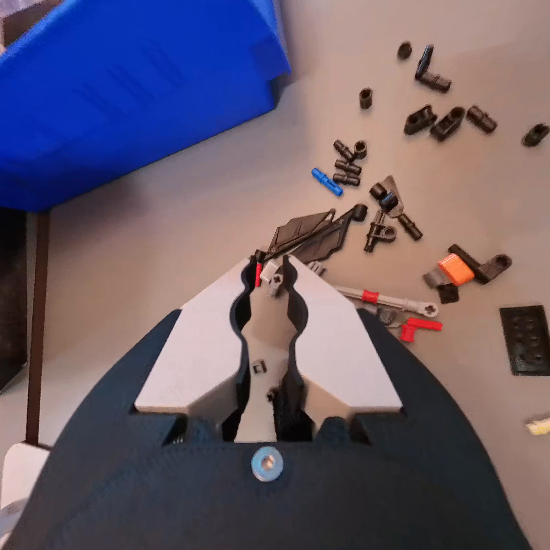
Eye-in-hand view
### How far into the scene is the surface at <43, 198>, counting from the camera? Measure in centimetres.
23.7 cm.

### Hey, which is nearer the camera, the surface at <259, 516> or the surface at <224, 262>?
The surface at <259, 516>.

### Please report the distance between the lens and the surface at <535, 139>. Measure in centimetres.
12.6 cm.

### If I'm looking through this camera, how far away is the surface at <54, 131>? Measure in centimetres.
16.0 cm.

